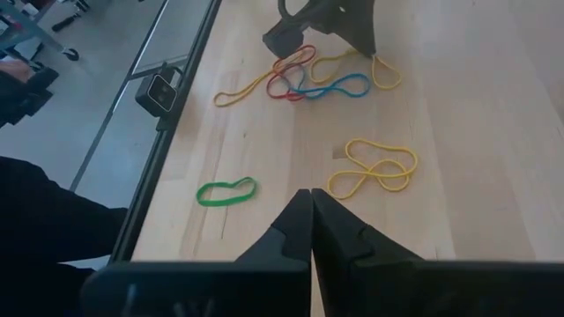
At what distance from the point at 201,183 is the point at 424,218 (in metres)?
0.239

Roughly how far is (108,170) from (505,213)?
211.1 centimetres

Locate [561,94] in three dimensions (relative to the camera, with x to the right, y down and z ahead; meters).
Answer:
(0.237, -0.053, 0.239)

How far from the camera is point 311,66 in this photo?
0.372m

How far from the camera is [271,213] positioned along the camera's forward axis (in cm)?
28.5

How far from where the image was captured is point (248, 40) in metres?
0.461

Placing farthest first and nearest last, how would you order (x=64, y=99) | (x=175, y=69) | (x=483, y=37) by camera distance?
(x=64, y=99)
(x=175, y=69)
(x=483, y=37)

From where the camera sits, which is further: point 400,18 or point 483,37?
point 400,18

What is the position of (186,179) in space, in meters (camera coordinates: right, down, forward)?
(-0.117, 0.027, 0.354)

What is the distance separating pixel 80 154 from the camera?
2.103m

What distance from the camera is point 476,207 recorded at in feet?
0.725

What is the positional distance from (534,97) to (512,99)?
15mm

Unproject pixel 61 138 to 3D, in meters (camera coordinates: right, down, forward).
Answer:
(-1.806, -0.153, 2.329)

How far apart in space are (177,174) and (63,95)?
3150mm

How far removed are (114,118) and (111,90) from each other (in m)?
0.413

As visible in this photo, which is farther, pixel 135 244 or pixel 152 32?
pixel 152 32

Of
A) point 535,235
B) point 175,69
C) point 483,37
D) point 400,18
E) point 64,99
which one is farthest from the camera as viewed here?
point 64,99

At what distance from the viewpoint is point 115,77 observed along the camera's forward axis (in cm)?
253.0

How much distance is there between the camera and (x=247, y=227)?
0.943ft

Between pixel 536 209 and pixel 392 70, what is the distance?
0.616ft

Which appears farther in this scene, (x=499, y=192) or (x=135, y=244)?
(x=135, y=244)

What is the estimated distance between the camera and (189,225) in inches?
12.47

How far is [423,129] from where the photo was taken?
10.63 inches
